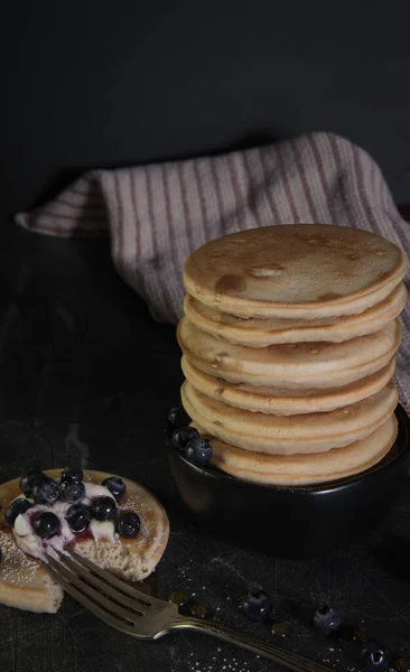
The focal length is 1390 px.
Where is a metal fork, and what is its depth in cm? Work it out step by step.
Position in the image: (149, 609)
Edges: (44, 565), (328, 670)
Size in pixels = sqrt((328 - 44)^2 + (670 - 565)^2) = 303 px
Real size ≈ 14.2 cm
Distance = focal length * real size / size in pixels = 1390 * 14.2 / 303 = 65.1 cm
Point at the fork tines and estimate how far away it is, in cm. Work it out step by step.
Position in the image: (100, 590)
Edges: (47, 557), (142, 616)
Size in pixels = sqrt((142 - 47)^2 + (616 - 557)^2) = 112 px
Real size ≈ 5.3 cm
Distance = focal length * real size / size in pixels = 1390 * 5.3 / 112 = 65.8 cm
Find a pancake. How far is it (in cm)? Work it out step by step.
Position in the image: (289, 360)
Edges: (184, 353), (390, 360)
Size in pixels = sqrt((390 - 184)^2 + (360 - 353)^2) = 206 px
Real size ≈ 9.5 cm
Distance = focal length * real size / size in pixels = 1390 * 9.5 / 206 = 64.1 cm
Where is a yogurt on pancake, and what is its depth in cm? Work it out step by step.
Position in the image: (65, 532)
Edges: (15, 539), (114, 501)
Size in pixels = sqrt((114 - 15)^2 + (539 - 501)^2) = 106 px
Real size ≈ 5.3 cm
Distance = focal length * real size / size in pixels = 1390 * 5.3 / 106 = 69.5 cm
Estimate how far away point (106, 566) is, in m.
0.685
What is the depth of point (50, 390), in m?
0.853
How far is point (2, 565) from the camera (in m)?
0.681
